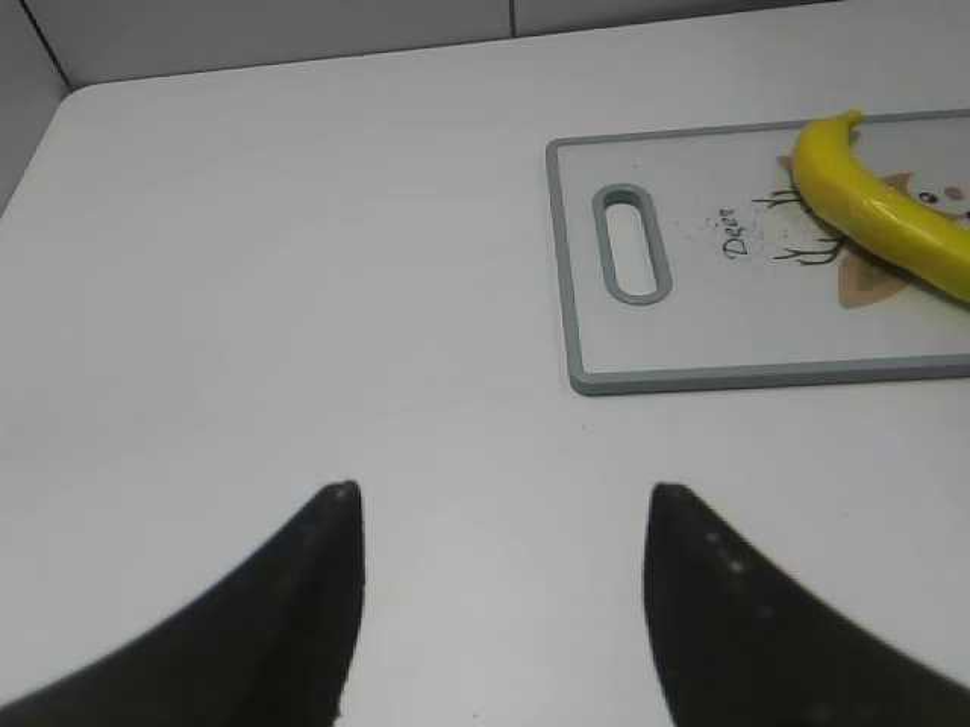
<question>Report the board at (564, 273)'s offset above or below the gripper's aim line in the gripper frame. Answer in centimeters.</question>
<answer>Down by 5.1 centimeters</answer>
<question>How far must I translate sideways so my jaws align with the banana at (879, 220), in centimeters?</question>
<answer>Right by 22.2 centimeters</answer>
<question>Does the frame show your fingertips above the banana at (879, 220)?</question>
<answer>No</answer>
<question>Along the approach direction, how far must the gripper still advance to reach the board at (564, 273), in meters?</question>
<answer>About 0.352 meters</answer>
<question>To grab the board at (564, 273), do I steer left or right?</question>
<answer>Right</answer>
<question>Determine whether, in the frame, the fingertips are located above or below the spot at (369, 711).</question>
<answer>Above</answer>
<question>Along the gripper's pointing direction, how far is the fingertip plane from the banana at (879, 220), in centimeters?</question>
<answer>About 33.2 centimeters</answer>
